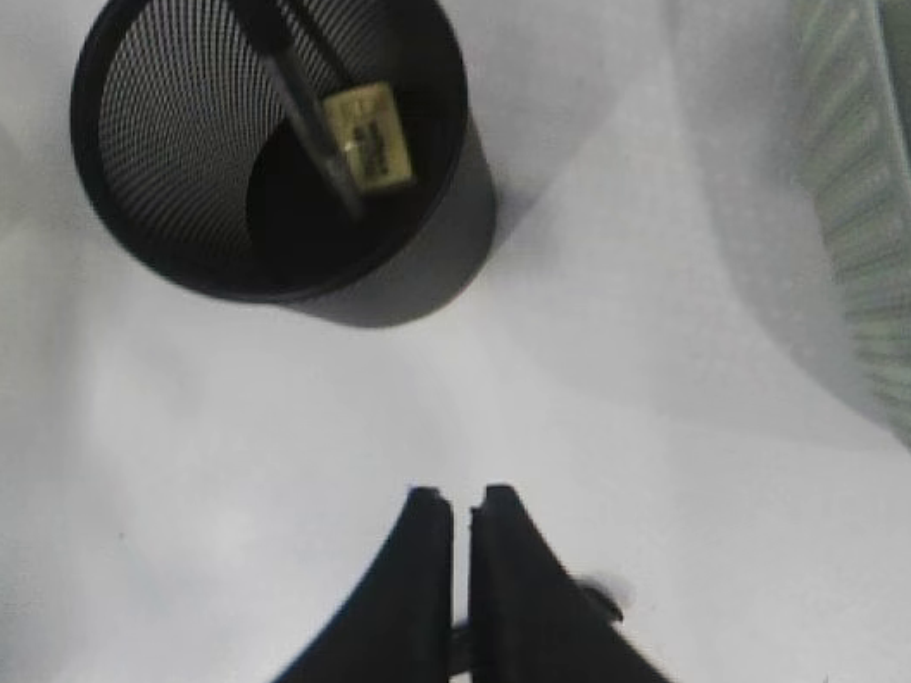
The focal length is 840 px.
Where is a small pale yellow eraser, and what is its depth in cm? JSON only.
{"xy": [364, 118], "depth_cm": 26.1}
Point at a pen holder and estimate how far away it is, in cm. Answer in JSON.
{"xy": [195, 173], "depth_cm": 22.9}
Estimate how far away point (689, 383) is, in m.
0.259
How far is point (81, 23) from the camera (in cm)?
29.1
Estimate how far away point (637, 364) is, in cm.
26.1
